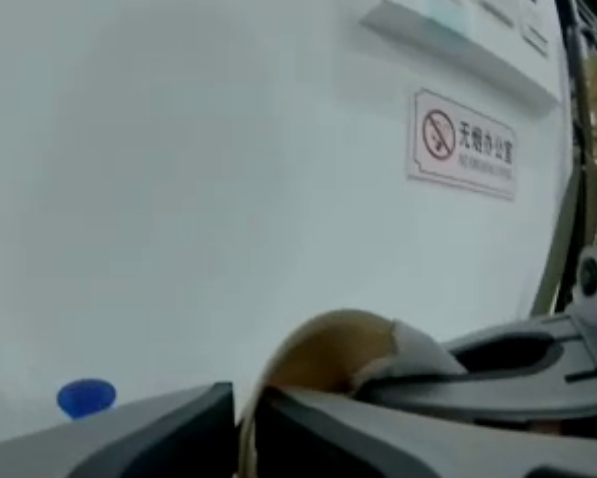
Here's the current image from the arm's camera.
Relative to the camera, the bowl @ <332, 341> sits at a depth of 15 cm.
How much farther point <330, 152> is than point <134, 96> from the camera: 9 cm.
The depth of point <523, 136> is 48 cm.
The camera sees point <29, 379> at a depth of 21 cm.
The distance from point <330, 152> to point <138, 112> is 19 cm.
